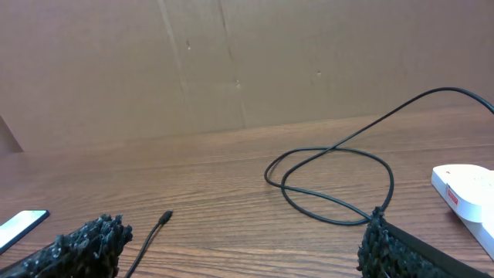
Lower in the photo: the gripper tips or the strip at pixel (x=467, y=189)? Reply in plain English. The gripper tips are lower in the photo.
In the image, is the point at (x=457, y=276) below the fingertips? Yes.
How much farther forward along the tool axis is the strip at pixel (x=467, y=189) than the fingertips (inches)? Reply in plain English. Moving straight along its axis, the tool tip reaches the level of the strip at pixel (x=467, y=189) after 5.7 in.
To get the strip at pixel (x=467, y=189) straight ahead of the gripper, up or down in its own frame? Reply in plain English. To aim directly at the strip at pixel (x=467, y=189), the end effector must shift, in its own frame, down.
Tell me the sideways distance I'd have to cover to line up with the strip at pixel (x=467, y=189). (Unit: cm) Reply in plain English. The TCP must translate sideways to align with the strip at pixel (x=467, y=189), by 23.3 cm right.
